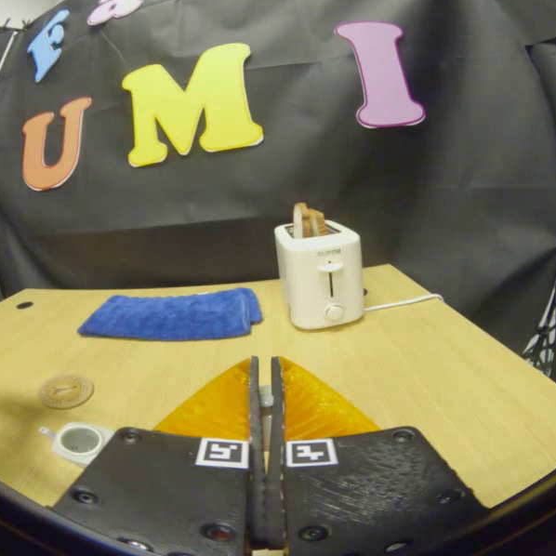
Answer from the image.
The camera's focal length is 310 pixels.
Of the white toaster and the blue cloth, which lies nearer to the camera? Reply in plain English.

Going with the white toaster.

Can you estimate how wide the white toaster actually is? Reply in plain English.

roughly 12.4 centimeters

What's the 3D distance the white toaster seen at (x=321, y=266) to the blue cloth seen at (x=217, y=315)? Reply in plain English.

It comes to 23.5 centimeters.

